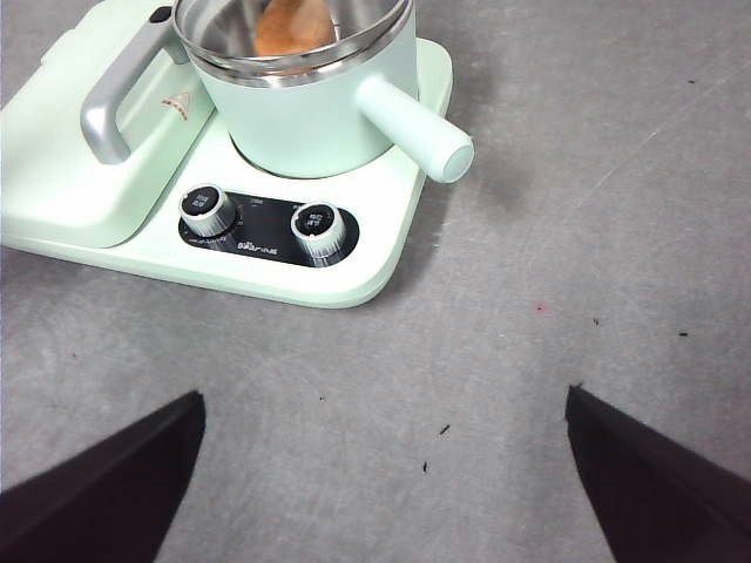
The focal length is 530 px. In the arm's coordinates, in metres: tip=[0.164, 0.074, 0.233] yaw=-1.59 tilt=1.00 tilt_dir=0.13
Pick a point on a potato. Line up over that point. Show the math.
Potato: at (293, 26)
Going straight down, the gripper lands at: (467, 551)
Offset right in the picture ≈ -0.079 m
Offset up in the picture ≈ 0.293 m
Picture right, in the arm's axes = (cos(yaw), sin(yaw)) = (cos(-1.59), sin(-1.59)) = (-0.019, -1.000)
Picture up, in the arm's axes = (-sin(yaw), cos(yaw)) = (1.000, -0.019)
Move = offset right × picture right + offset up × picture up = -0.079 × (-0.019, -1.000) + 0.293 × (1.000, -0.019) = (0.295, 0.073) m
Goal = tip + move = (0.164, 0.074) + (0.295, 0.073) = (0.459, 0.147) m
Distance to move = √(0.295² + 0.073²) = 0.304 m
Lined up to begin with (within 0.02 m)? 0.304 ≥ 0.02, so no
